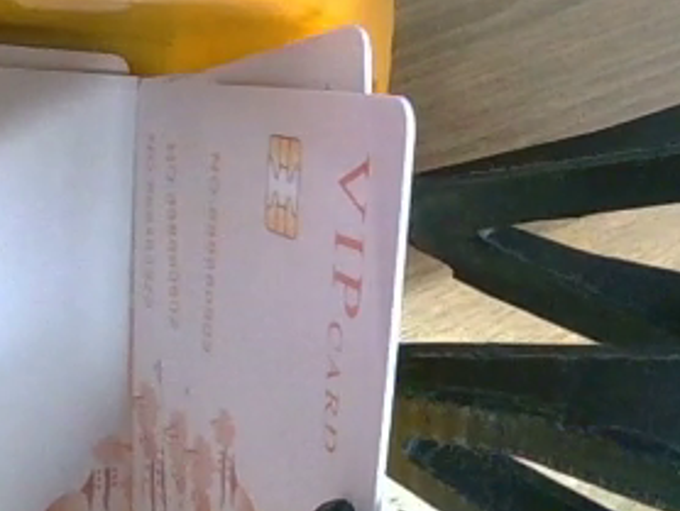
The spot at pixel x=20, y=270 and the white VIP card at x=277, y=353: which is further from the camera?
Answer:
The spot at pixel x=20, y=270
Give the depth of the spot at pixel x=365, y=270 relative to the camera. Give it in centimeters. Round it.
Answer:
10 centimeters
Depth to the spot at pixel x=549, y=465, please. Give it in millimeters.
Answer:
112 millimeters
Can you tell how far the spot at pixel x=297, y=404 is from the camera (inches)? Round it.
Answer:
4 inches
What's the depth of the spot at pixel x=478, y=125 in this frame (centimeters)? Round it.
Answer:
18 centimeters
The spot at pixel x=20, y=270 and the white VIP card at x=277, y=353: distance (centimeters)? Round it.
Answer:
5 centimeters
